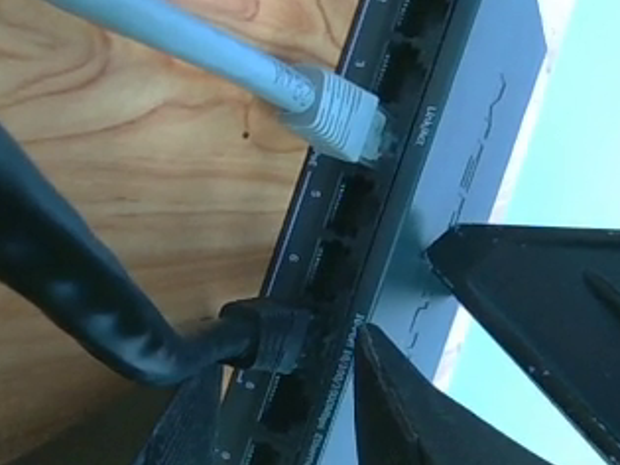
how far away is the point at (386, 284) from the camera in this shot -> 16.0cm
Give the depth of the point at (530, 335) relative to the camera. -> 16.5cm
depth of the point at (475, 73) -> 16.8cm
Estimate the camera's range to the point at (221, 339). -> 12.5cm
How far from the camera would you say the point at (563, 182) is? -> 48.5cm
i need the depth for the point at (274, 176) -> 15.4cm
How far away does the point at (95, 446) sit from the point where this was shot? -> 8.5cm
